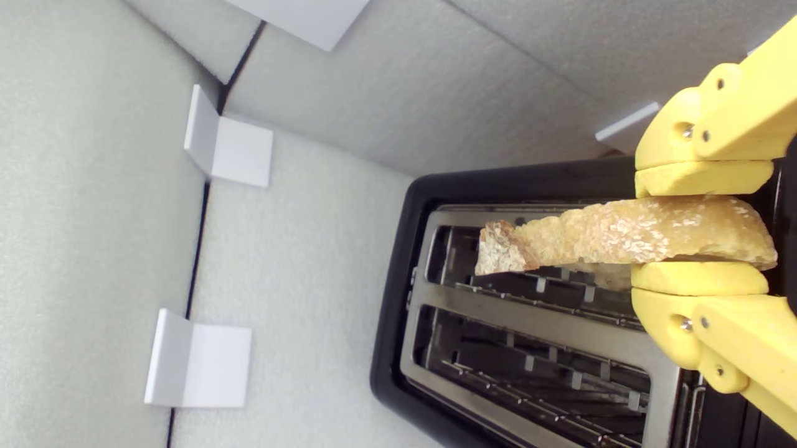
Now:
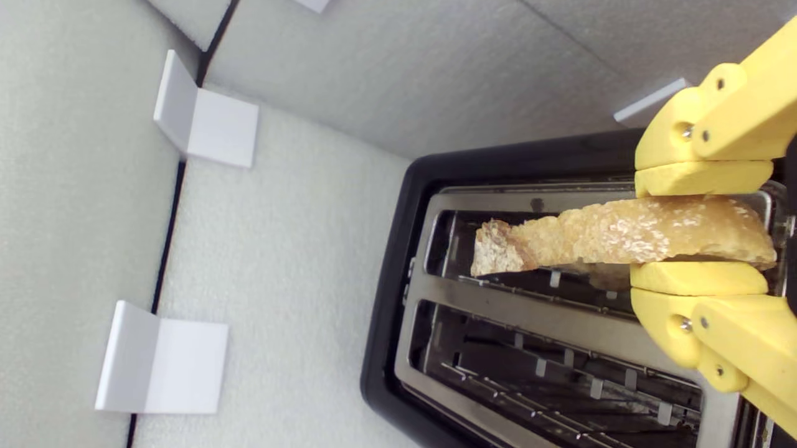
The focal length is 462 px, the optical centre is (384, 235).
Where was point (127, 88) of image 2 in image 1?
[163, 122]
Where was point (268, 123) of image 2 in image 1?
[282, 146]
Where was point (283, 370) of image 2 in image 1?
[300, 369]
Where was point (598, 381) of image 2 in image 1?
[577, 373]
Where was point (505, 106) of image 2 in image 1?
[496, 128]
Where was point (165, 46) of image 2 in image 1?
[191, 81]
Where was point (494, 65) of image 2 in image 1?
[485, 93]
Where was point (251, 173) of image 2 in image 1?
[268, 192]
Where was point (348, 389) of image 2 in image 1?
[358, 385]
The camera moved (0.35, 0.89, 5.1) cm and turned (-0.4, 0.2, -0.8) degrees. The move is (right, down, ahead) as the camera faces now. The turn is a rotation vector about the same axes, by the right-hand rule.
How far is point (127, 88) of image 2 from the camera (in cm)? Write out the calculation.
In image 1: (163, 122)
Lens distortion: small
Without the rotation = (163, 122) rotated by (0.4, -0.2, 0.8) degrees = (162, 115)
Parallax in x = 162 − 127 = 35 px
Pixels from centre = 162 − 384 = -222 px
Depth = (focal length × move right − pixels from centre × move ahead) ÷ parallax = (462 × 0.35 − (-222) × 5.1) ÷ 35 = (161.7 − (-1132.2)) ÷ 35 = 1293.9 ÷ 35 = 37.0 cm
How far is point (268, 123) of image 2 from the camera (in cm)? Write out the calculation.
In image 1: (282, 146)
Lens distortion: small
Without the rotation = (282, 146) rotated by (0.4, -0.2, 0.8) degrees = (281, 141)
Parallax in y = 141 − 123 = 18 px
Pixels from centre = 141 − 235 = -94 px
Depth = (focal length × move down − pixels from centre × move ahead) ÷ parallax = (462 × 0.89 − (-94) × 5.1) ÷ 18 = (411.18 − (-479.4)) ÷ 18 = 890.58 ÷ 18 = 49.5 cm
